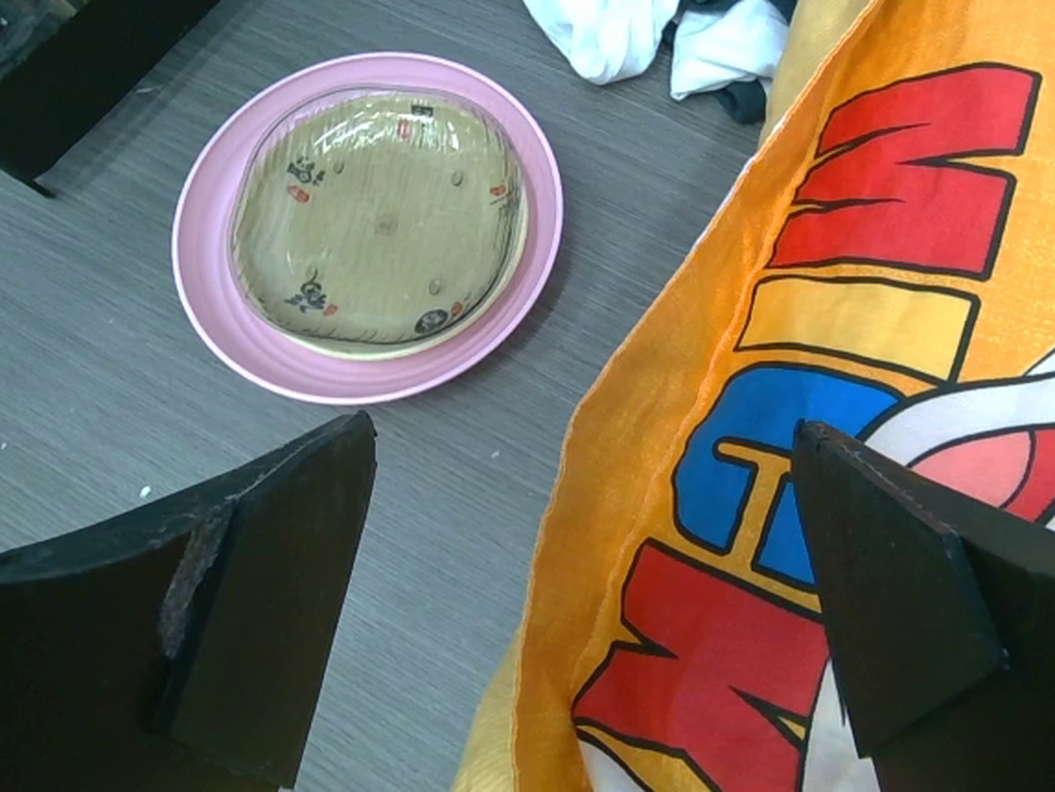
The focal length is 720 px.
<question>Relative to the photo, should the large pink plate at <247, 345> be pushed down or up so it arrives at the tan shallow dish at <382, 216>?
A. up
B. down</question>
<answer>A</answer>
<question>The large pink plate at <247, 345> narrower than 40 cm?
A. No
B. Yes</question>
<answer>B</answer>
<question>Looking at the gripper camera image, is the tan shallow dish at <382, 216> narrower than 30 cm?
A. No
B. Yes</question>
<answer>B</answer>
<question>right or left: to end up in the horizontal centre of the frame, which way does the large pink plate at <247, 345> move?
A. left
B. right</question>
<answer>B</answer>
